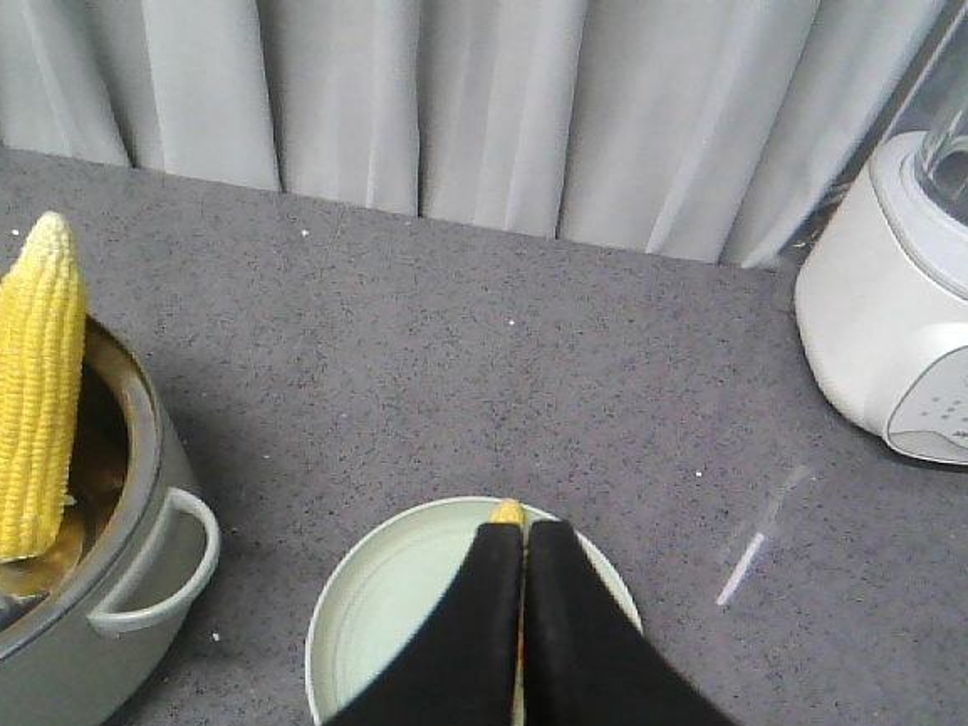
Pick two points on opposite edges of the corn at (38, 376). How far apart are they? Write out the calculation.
Physical span ≈ 16.9 cm
Opposite edges: (38, 220), (38, 554)
Span in pixels = 554 - 220 = 334 px
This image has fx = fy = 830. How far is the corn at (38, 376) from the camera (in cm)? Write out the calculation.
Distance = focal length * physical span / span in pixels = 830 * 16.9 / 334 = 42.0 cm
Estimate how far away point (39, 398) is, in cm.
41.3
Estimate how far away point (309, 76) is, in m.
0.68
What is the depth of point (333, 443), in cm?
59.4
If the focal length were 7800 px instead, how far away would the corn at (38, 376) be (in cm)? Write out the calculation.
Distance = focal length * physical span / span in pixels = 7800 * 16.9 / 334 = 394.7 cm
